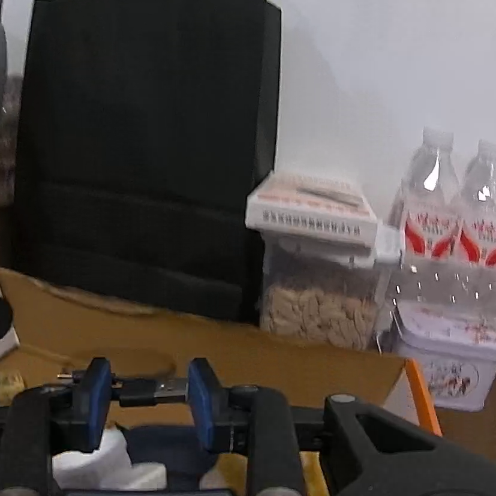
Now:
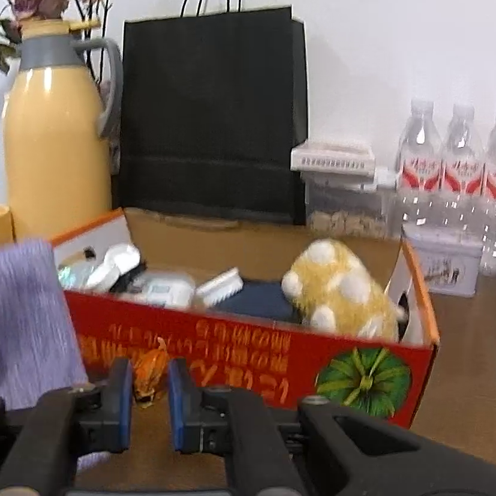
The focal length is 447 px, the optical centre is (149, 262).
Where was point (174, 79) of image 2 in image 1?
[91, 78]
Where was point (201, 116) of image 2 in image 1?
[123, 133]
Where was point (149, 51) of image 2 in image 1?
[62, 39]
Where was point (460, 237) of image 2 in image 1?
[477, 333]
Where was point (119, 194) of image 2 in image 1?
[11, 233]
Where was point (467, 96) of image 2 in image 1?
[494, 130]
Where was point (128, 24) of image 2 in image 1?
[38, 1]
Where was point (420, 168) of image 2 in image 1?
[429, 226]
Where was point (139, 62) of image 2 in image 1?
[49, 53]
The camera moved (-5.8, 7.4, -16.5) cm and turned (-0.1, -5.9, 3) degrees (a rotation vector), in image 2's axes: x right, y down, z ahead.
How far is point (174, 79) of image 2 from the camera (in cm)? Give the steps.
Match in image 1: (91, 78)
Lens distortion: too large to triangulate
Depth: about 57.0 cm
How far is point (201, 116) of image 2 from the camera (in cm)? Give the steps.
Match in image 1: (123, 133)
Lens distortion: too large to triangulate
Depth: about 56.5 cm
